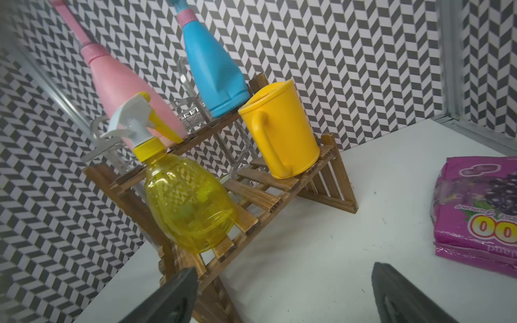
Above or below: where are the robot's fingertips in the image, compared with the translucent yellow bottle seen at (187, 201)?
Below
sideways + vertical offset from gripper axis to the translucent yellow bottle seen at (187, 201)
Left by 9.9 centimetres, down by 4.1 centimetres
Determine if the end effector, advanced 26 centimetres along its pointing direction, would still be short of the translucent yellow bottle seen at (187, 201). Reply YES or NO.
NO
